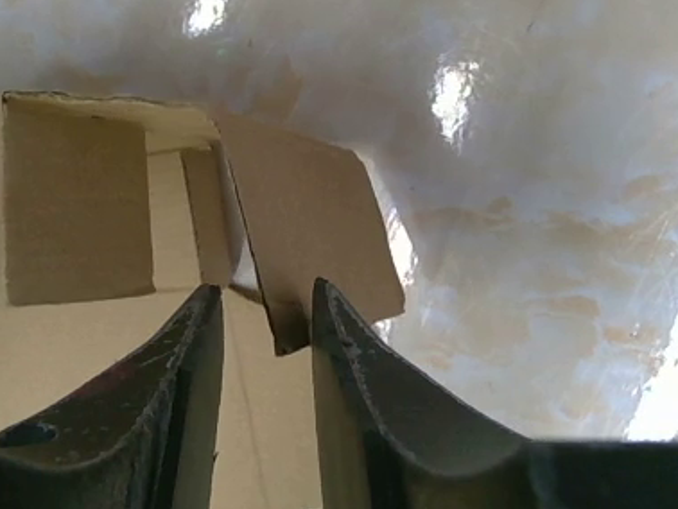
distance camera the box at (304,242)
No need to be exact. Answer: 7 inches
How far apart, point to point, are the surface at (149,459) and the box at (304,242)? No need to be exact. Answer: 4 inches
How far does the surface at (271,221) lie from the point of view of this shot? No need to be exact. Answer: 6 inches
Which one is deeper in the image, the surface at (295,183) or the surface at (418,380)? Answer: the surface at (295,183)
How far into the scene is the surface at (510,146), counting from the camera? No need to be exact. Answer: 8 inches
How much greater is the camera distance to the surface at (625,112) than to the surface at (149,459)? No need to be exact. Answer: 5 inches
